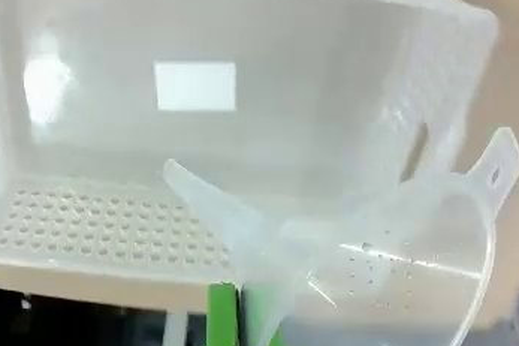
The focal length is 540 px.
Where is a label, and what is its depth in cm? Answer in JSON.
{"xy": [195, 84], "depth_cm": 34.1}
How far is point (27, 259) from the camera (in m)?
0.346
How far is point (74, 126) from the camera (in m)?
0.364
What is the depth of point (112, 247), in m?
0.361
